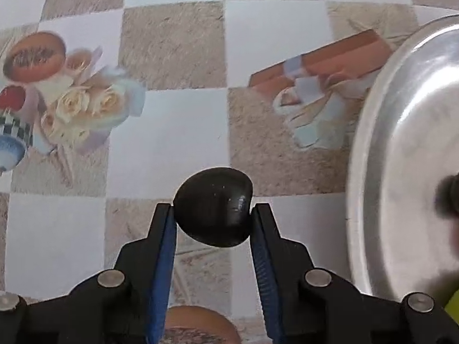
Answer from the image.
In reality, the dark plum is 2.5 centimeters wide.
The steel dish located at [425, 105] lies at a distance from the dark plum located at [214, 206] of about 14.9 centimeters.
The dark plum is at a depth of 10.7 centimeters.
